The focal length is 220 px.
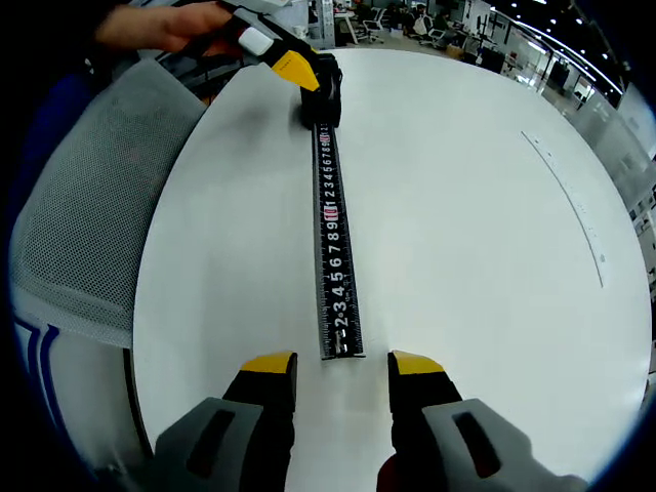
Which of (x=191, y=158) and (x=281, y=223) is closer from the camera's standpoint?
(x=281, y=223)

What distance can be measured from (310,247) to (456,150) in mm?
207

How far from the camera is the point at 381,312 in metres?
0.146

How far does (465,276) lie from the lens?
0.152 meters

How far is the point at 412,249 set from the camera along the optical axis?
0.164m

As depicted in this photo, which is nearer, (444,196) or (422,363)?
(422,363)

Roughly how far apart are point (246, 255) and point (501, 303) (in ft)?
0.715

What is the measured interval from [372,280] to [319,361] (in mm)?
69

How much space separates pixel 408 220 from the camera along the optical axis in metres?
0.174

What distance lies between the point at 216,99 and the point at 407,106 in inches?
14.60

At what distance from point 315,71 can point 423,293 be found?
241mm

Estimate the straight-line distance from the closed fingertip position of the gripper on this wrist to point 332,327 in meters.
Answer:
0.017

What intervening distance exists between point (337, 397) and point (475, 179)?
24.1cm

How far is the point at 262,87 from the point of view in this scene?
31.1cm

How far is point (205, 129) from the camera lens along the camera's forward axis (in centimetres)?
26.3

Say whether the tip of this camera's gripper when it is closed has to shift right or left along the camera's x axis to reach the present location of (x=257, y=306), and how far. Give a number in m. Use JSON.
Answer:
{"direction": "left", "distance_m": 0.062}

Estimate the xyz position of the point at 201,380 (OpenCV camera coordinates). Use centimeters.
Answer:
(-10.8, 10.3, 12.8)

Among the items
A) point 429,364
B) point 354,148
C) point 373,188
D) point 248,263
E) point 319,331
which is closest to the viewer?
point 429,364

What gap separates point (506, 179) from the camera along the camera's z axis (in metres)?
0.192

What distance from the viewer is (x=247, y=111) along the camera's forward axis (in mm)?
270

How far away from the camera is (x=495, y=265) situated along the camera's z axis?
0.153 m

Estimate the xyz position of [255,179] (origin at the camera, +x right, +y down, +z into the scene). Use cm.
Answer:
(-8.1, -7.3, 20.2)

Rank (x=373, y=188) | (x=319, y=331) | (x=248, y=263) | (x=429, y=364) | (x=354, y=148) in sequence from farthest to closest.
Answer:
1. (x=354, y=148)
2. (x=373, y=188)
3. (x=248, y=263)
4. (x=319, y=331)
5. (x=429, y=364)

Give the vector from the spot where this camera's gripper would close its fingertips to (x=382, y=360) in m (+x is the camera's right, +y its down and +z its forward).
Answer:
(0.028, 0.012, 0.007)

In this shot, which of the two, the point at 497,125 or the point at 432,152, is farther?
the point at 497,125

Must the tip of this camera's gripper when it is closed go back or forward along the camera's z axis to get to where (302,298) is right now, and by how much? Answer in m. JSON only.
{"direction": "forward", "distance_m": 0.027}

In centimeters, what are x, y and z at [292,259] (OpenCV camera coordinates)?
(-3.3, 0.6, 16.5)
